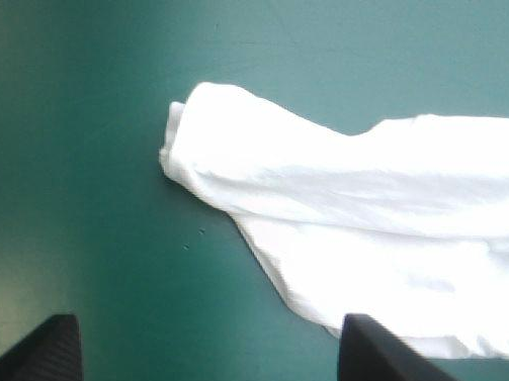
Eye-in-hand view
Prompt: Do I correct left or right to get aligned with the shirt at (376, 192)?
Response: right

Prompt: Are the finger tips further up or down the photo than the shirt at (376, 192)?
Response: down

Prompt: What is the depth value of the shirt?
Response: 28.0 cm

